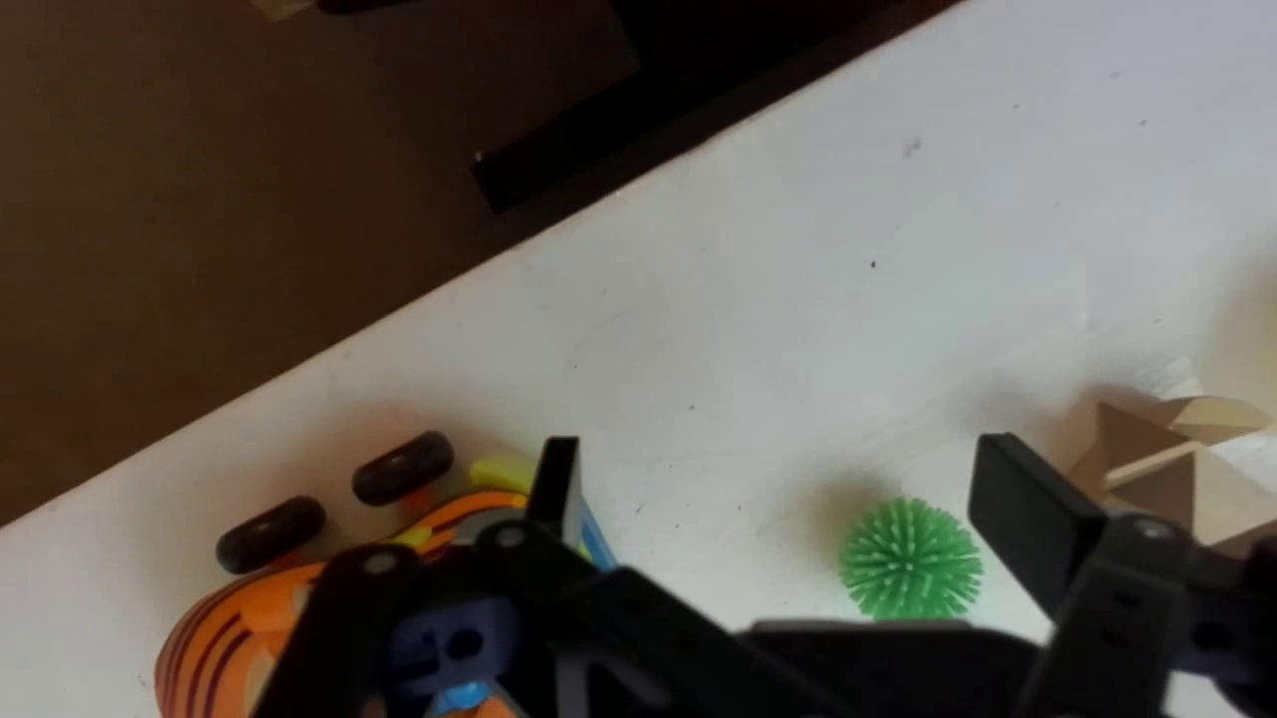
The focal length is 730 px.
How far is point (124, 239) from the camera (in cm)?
106.7
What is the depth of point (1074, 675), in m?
0.076
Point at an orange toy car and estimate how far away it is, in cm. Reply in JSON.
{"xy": [233, 638], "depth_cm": 17.0}
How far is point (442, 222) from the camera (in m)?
1.064
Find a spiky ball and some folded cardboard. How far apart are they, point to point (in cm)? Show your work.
Spiky ball: pixel (909, 559), depth ≈ 20.6 cm
Folded cardboard: pixel (1187, 469), depth ≈ 19.1 cm
Gap in the image plane ≈ 7.2 cm
Depth gap = 20.6 − 19.1 = 1.5 cm
Distance = √(gap in the image plane² + depth gap²) = √(7.2² + 1.5²) = 7.4 cm
